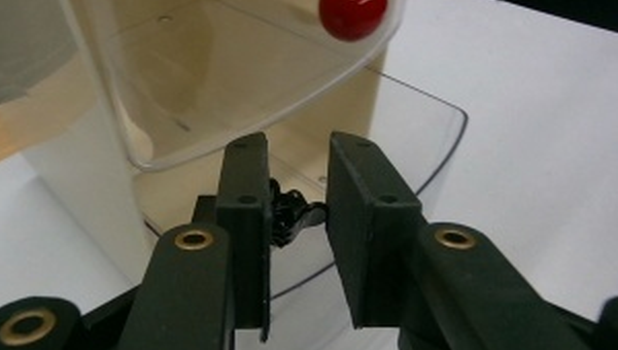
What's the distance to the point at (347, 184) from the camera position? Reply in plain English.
In camera coordinates, the point at (347, 184) has a depth of 95 mm.
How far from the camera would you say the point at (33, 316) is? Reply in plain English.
The distance between the lens and the point at (33, 316) is 59 mm.
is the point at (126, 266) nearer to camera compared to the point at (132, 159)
Nope
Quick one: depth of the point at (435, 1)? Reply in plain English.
In camera coordinates, the point at (435, 1) has a depth of 459 mm.
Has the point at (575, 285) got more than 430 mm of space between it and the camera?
Nope
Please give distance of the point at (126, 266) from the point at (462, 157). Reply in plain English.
The straight-line distance between the point at (126, 266) and the point at (462, 157) is 210 mm.
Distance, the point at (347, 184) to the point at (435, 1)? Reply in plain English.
Straight-line distance, the point at (347, 184) to the point at (435, 1): 420 mm.
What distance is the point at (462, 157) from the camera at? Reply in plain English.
Measured from the camera, the point at (462, 157) is 291 mm away.
